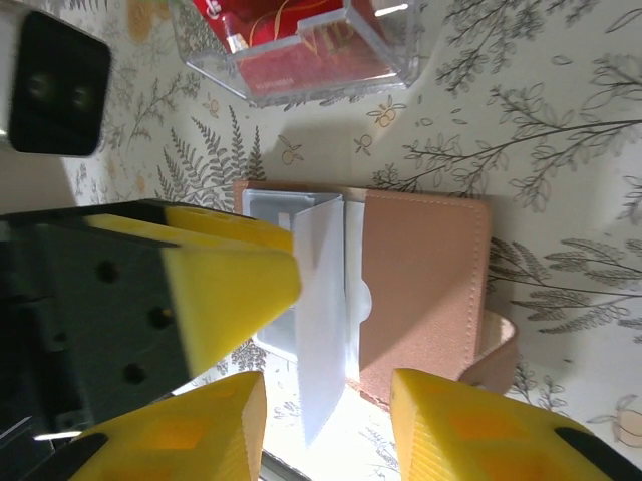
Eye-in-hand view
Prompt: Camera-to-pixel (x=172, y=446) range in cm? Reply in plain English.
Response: It's roughly 6.2 cm from the lens.

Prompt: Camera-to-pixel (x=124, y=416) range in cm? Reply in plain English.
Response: It's roughly 7.0 cm from the lens.

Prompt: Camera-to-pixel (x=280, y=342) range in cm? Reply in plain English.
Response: It's roughly 22.2 cm from the lens.

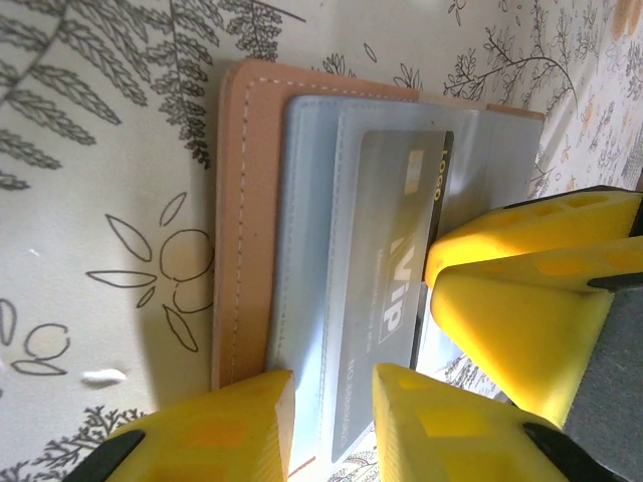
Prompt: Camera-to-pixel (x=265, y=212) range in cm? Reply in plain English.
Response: It's roughly 7.3 cm from the lens.

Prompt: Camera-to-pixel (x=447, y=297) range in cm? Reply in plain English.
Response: It's roughly 10.1 cm from the lens.

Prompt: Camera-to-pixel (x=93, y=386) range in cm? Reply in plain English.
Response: It's roughly 6.5 cm from the lens.

